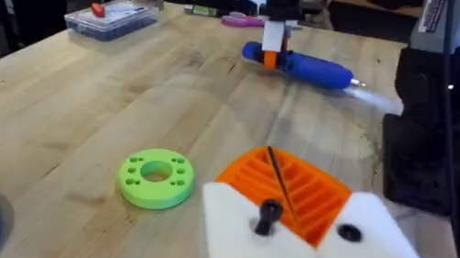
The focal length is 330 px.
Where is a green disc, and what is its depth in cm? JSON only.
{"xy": [156, 173], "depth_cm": 41.4}
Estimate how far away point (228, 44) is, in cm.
77.0
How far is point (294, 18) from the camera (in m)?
0.57
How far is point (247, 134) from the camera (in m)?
0.49
